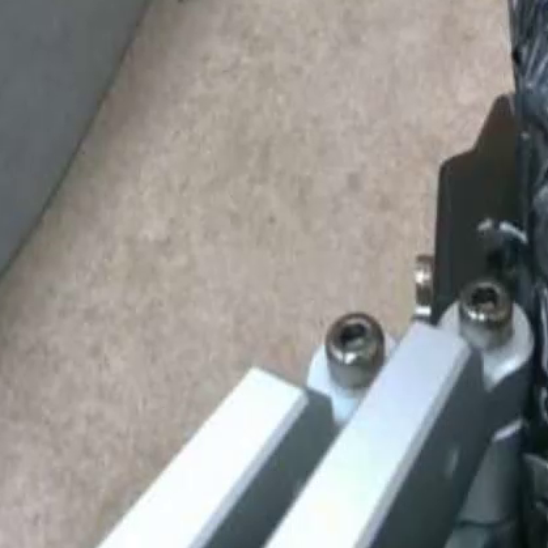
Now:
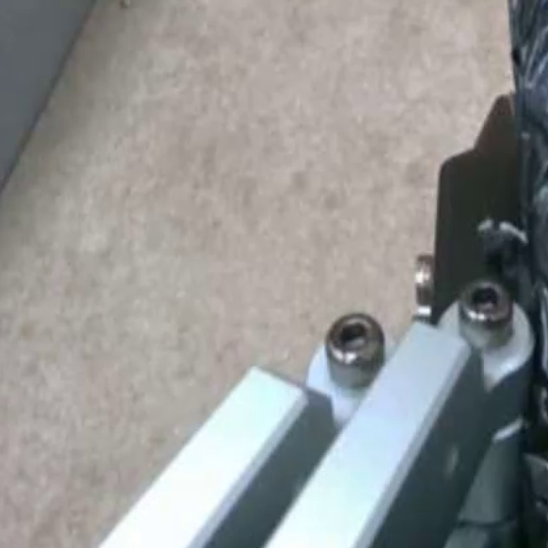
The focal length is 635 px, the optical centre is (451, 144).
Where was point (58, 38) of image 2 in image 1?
[119, 29]
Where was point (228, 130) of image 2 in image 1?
[283, 127]
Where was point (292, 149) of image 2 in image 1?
[346, 150]
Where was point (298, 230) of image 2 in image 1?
[352, 230]
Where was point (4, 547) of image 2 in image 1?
[71, 521]
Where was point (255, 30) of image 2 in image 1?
[309, 30]
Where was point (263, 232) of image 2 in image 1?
[318, 229]
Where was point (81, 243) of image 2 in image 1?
[141, 231]
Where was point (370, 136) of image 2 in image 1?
[423, 141]
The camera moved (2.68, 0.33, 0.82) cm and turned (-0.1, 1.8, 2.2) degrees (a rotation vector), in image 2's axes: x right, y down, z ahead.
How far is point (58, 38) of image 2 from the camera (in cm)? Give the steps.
In image 1: (119, 29)
Lens distortion: small, but non-square pixels can throw off triangulation
Estimated depth ≈ 58.2 cm
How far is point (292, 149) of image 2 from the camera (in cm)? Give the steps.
In image 1: (346, 150)
Lens distortion: small
With the camera's turn undone = (346, 150) rotated by (0.1, -1.8, -2.2) degrees = (326, 153)
Shift in x = 326 - 292 = 34 px
Pixels from centre = 326 - 451 = -125 px
Depth = (focal length · move right - pixels from centre · move ahead) / shift = (635 · 2.68 - (-125) · 0.82) / 34 = (1701.8 - (-102.5)) / 34 = 1804.3 / 34 = 53.1 cm
